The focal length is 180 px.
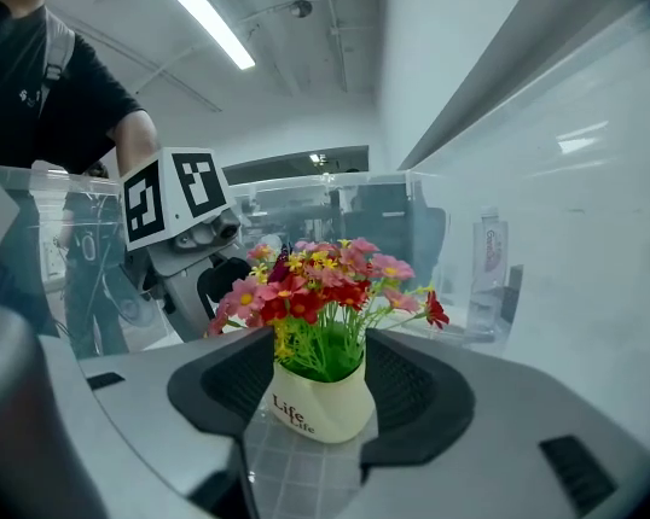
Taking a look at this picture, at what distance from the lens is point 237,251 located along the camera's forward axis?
7.95 inches

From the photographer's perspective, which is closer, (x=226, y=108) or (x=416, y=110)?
(x=416, y=110)

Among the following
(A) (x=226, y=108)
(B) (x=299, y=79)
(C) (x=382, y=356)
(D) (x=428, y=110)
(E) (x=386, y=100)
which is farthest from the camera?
(A) (x=226, y=108)

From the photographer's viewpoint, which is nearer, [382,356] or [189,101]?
[382,356]

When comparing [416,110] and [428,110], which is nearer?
[428,110]

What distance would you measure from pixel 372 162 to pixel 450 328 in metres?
2.767

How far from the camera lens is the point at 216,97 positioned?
222.3cm

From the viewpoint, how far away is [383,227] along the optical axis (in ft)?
1.012

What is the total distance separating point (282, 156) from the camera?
2707 millimetres

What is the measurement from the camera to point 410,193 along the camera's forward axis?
0.924ft

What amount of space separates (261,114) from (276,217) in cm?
345.1

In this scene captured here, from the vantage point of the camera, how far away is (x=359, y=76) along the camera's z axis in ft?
6.172

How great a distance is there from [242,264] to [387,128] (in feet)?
7.902

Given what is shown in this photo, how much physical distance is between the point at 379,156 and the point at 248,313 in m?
2.956

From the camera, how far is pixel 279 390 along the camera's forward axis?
0.525 ft

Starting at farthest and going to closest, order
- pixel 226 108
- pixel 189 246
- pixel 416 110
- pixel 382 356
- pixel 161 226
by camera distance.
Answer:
pixel 226 108 > pixel 416 110 > pixel 189 246 > pixel 161 226 > pixel 382 356

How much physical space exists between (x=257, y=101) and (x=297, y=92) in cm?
77.8

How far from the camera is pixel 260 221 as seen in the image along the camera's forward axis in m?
0.317

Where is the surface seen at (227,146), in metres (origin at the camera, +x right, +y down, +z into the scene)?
(-1.810, -2.072, 2.758)

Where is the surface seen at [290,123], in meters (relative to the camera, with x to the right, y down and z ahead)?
(-0.560, -2.226, 2.499)

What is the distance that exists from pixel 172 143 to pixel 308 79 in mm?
3315

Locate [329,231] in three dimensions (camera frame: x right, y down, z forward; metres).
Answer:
(0.007, -0.050, 0.316)

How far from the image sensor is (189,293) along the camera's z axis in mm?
127
